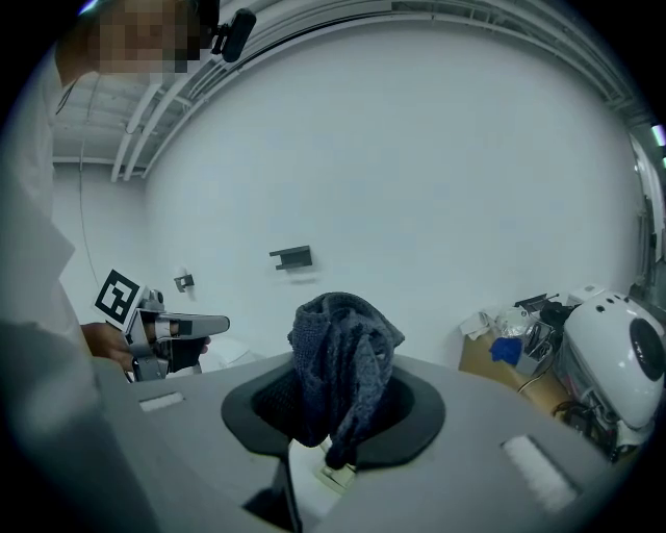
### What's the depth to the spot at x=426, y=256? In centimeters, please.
62.3 cm

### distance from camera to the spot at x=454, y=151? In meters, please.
0.488 m

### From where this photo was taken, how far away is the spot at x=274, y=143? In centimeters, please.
68.8 cm

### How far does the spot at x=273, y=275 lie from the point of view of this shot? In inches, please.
33.4 in

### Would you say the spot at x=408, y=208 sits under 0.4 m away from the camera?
No

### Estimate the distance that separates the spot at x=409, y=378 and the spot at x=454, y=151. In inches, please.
34.2 in

